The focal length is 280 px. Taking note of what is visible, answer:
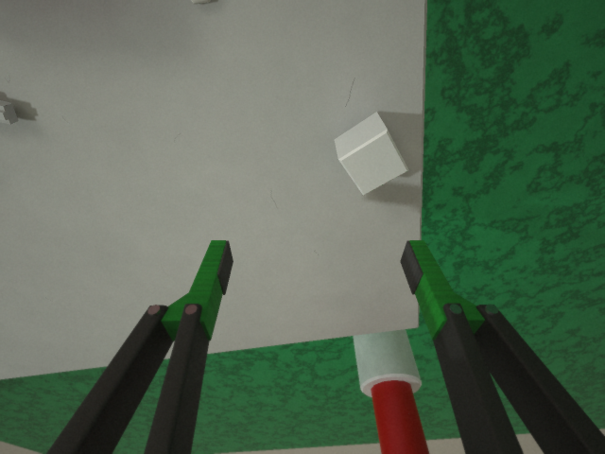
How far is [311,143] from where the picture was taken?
0.20 metres

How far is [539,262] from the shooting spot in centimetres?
139.6

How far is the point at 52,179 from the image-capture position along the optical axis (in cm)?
21.6

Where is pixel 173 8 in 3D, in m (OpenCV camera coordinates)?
(-0.068, -0.115, 0.150)

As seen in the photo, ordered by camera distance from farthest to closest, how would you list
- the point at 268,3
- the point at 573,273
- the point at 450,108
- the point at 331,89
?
the point at 573,273 → the point at 450,108 → the point at 331,89 → the point at 268,3

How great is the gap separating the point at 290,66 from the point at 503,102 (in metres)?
1.04

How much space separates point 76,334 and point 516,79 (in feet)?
4.03

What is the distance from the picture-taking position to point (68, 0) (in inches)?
5.81

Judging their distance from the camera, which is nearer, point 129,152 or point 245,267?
point 129,152

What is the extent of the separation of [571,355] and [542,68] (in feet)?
7.12

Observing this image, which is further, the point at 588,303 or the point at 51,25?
the point at 588,303

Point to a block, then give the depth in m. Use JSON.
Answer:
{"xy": [370, 154], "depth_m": 0.168}

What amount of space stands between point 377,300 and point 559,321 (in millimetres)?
2115

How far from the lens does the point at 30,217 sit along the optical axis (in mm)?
240

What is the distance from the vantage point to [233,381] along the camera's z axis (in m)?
2.31

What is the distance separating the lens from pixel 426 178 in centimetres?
109.3

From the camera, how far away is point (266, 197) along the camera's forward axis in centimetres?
22.6

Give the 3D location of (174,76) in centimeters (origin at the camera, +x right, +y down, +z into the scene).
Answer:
(-7.7, -9.1, 17.0)
